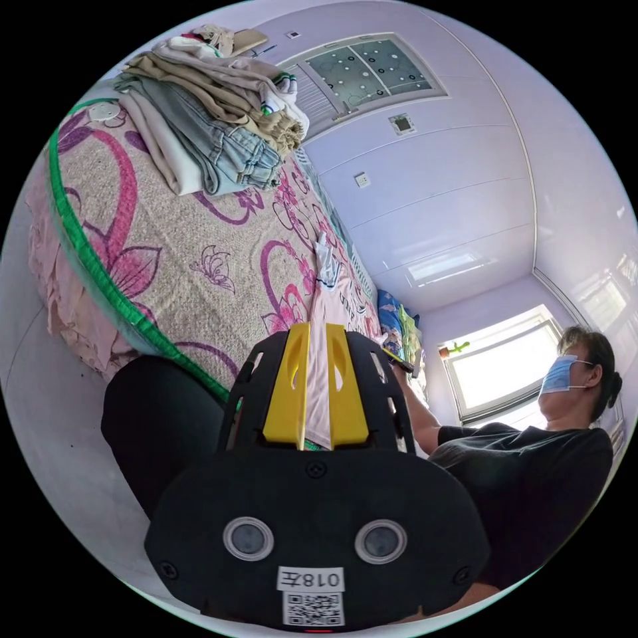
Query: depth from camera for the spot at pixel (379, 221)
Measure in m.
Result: 1.43 meters.
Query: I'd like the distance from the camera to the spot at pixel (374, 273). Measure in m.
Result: The depth is 1.79 meters.
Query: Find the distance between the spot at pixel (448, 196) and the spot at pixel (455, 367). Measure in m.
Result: The distance is about 1.57 meters.
